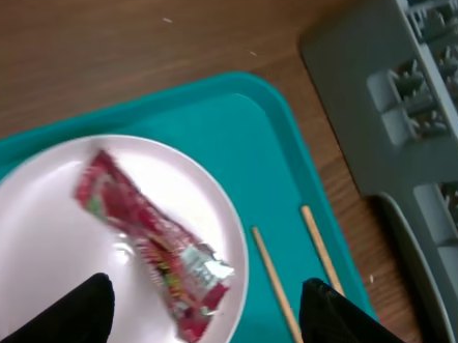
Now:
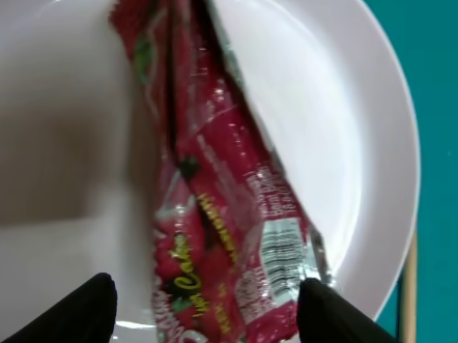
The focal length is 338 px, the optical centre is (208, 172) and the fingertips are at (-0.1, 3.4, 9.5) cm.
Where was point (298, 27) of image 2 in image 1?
[162, 165]
